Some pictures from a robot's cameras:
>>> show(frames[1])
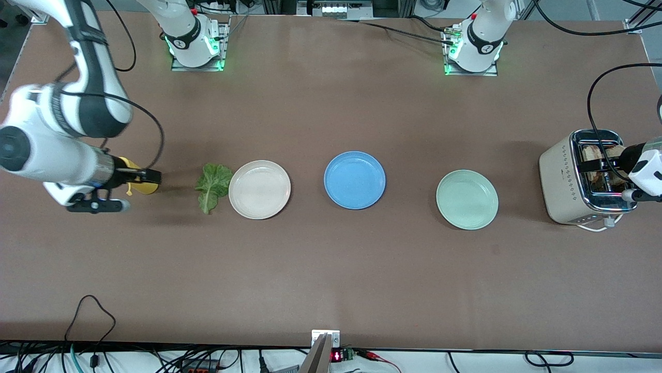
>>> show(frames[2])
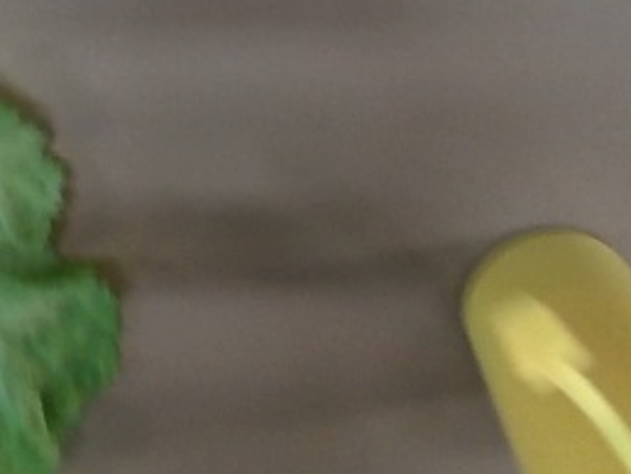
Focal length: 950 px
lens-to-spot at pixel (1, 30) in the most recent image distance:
12.4 inches
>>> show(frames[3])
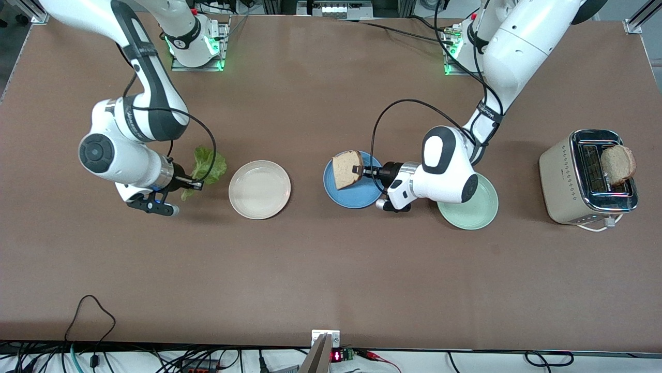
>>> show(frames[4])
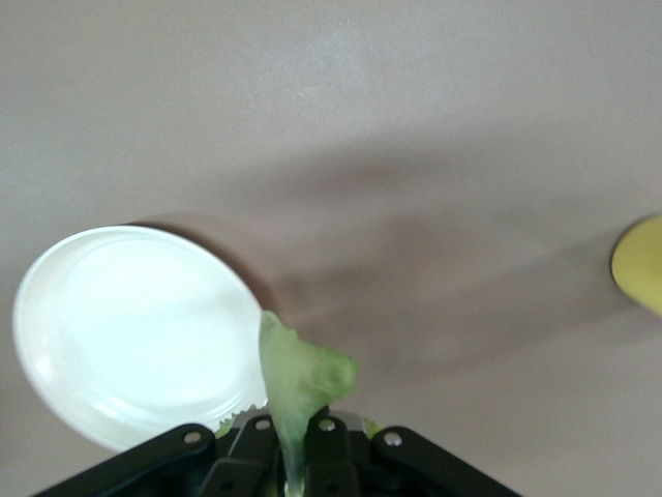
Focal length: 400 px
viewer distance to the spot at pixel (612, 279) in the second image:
12.5 inches
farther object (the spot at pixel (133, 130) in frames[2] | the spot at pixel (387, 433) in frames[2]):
the spot at pixel (387, 433) in frames[2]
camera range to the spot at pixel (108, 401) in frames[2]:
14.7 inches
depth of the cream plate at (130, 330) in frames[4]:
12.5 inches
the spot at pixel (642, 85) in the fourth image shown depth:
9.8 inches
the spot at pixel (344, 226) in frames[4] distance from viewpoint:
11.3 inches
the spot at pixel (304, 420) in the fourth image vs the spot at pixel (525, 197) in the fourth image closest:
the spot at pixel (304, 420) in the fourth image
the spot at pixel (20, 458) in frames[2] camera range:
14.1 inches
